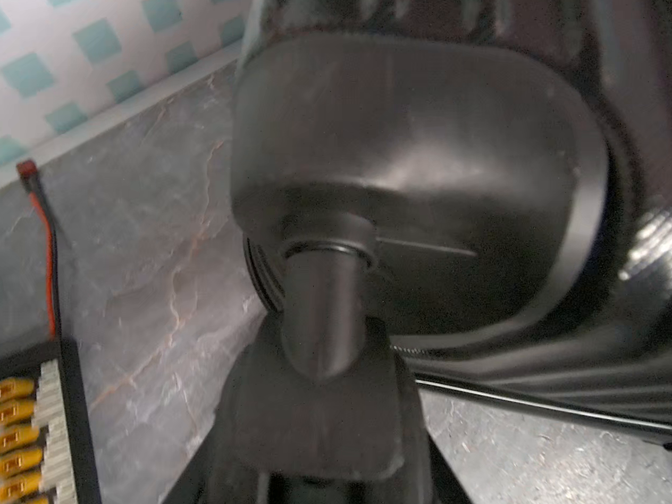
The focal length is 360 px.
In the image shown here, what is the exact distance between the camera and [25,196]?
0.270 metres

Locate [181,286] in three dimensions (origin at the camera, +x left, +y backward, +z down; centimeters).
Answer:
(11.9, -26.5, 2.4)

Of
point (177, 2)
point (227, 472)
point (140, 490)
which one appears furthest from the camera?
point (177, 2)

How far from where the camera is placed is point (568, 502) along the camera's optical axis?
0.255 m

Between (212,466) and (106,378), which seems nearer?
(212,466)

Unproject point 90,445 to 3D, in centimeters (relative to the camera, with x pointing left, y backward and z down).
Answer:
(16.3, -22.7, 12.0)

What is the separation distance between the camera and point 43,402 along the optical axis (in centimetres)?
21.8

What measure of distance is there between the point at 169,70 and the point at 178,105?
54mm

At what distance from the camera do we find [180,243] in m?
0.274

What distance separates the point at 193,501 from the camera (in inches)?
2.34

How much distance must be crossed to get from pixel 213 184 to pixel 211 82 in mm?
99

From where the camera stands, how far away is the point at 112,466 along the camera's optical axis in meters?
0.227

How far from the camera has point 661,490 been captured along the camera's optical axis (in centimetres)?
26.5

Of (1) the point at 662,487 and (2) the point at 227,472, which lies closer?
(2) the point at 227,472

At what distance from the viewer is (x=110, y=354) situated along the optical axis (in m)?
0.245

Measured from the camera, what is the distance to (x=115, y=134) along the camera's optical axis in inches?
11.61

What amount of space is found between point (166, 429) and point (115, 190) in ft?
0.588

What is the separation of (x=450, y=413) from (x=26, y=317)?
1.026 ft

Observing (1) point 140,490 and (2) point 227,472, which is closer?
(2) point 227,472

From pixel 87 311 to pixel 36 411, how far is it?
0.065m

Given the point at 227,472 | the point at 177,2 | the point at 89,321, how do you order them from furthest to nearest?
the point at 177,2 > the point at 89,321 > the point at 227,472

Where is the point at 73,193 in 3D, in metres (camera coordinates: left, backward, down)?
(0.215, -0.276, -0.045)

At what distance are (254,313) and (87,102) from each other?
0.781 ft
